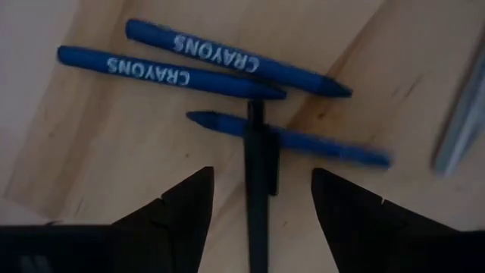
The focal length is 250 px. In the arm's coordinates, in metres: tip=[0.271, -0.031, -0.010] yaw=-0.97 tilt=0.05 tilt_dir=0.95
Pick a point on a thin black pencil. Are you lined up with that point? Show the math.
Thin black pencil: pixel (258, 189)
Going straight down, the gripper lands at: (266, 181)
Offset right in the image ~ -0.004 m
Offset up in the image ~ -0.004 m
Image right, in the arm's axes = (cos(yaw), sin(yaw)) = (cos(-0.97), sin(-0.97)) = (0.565, -0.825)
Image up, in the arm's axes = (-sin(yaw), cos(yaw)) = (0.825, 0.565)
Move = offset right * image right + offset up * image up = -0.004 * (0.565, -0.825) + (-0.004) * (0.825, 0.565) = (-0.006, 0.001) m
New position = tip + move = (0.271, -0.031) + (-0.006, 0.001) = (0.265, -0.030) m
Distance to move = sqrt((-0.006)**2 + 0.001**2) = 0.006 m
Lined up (within 0.02 m)? 0.006 < 0.02, so yes
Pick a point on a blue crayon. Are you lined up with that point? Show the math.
Blue crayon: pixel (304, 142)
Going straight down, the gripper lands at: (266, 181)
Offset right in the image ~ 0.015 m
Offset up in the image ~ 0.019 m
Image right, in the arm's axes = (cos(yaw), sin(yaw)) = (cos(-0.97), sin(-0.97)) = (0.565, -0.825)
Image up, in the arm's axes = (-sin(yaw), cos(yaw)) = (0.825, 0.565)
Move = offset right * image right + offset up * image up = 0.015 * (0.565, -0.825) + 0.019 * (0.825, 0.565) = (0.024, -0.002) m
New position = tip + move = (0.271, -0.031) + (0.024, -0.002) = (0.295, -0.033) m
Distance to move = sqrt(0.024**2 + (-0.002)**2) = 0.024 m
Lined up (within 0.02 m)? 0.024 >= 0.02, so no
